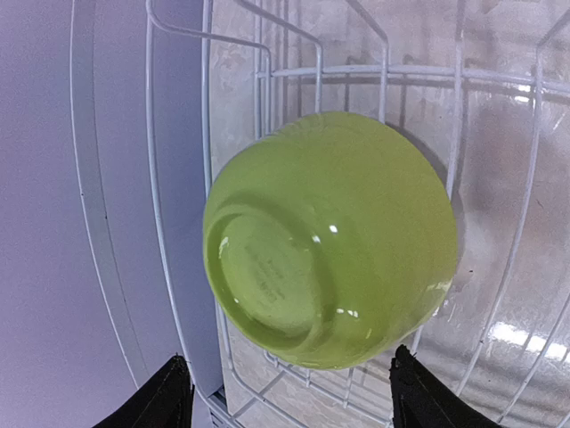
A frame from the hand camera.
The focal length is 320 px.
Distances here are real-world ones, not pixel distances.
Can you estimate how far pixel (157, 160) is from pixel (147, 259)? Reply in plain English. Measured point to point, pixel (147, 259) and pixel (157, 160) are 0.090m apart.
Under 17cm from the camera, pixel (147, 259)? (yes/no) No.
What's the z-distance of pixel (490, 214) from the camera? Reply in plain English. In camera coordinates, pixel (490, 214) has a depth of 0.118m.
